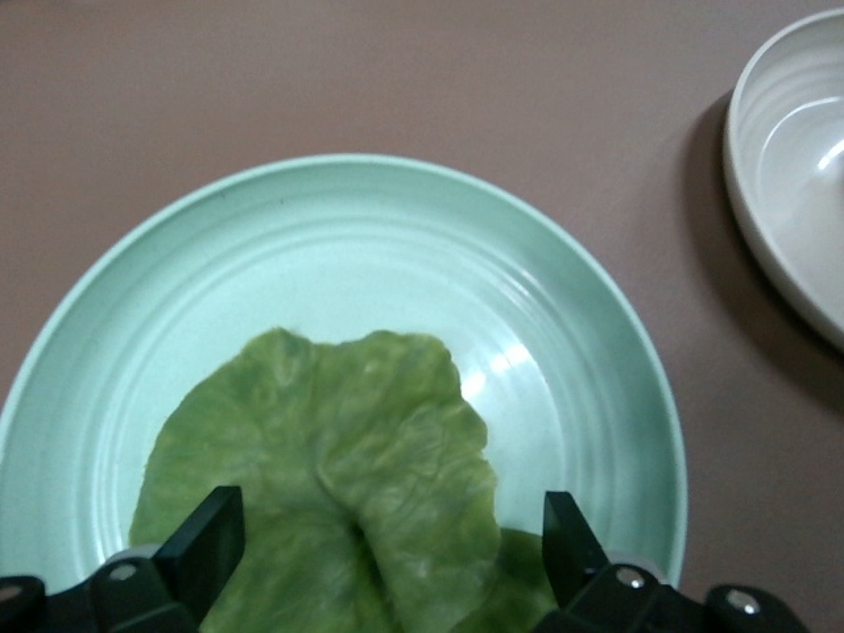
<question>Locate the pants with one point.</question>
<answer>pants not found</answer>
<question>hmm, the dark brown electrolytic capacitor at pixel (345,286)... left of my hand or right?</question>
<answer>not visible</answer>
<question>In the gripper frame, how far must I translate up or down so I'm aligned with the lettuce at pixel (329,501)? (in cm)</question>
<answer>1.0 up</answer>
